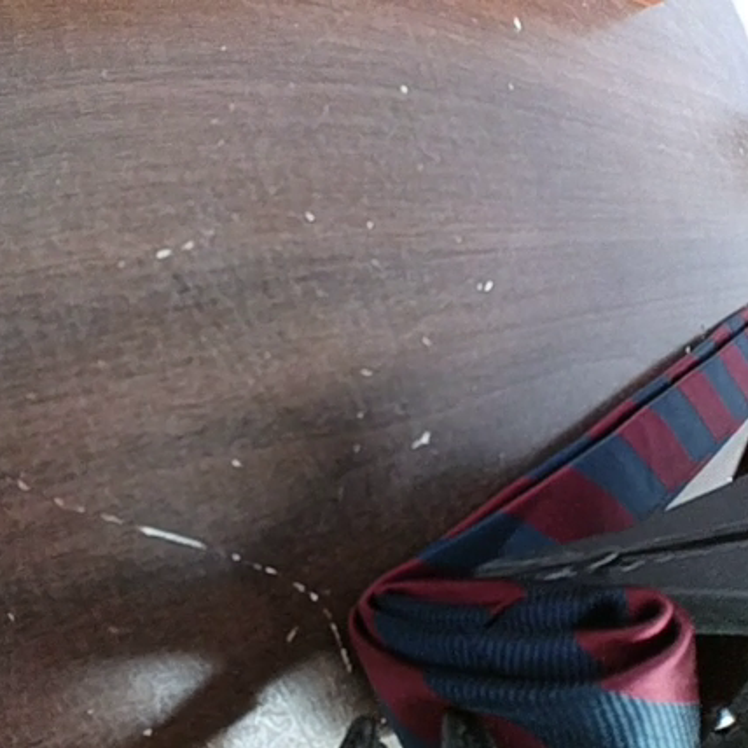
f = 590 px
Query: Is the striped fabric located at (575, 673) inside 13 mm of the manipulator's finger tips?
Result: no
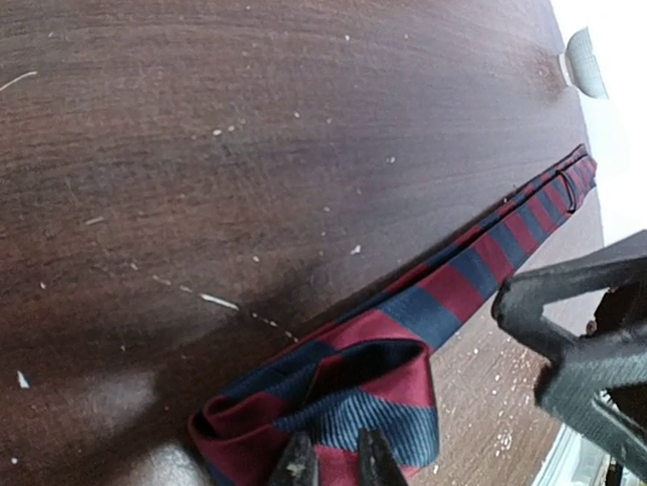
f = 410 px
Query: Is the striped fabric located at (359, 373) inside 10 mm of the manipulator's finger tips?
Result: no
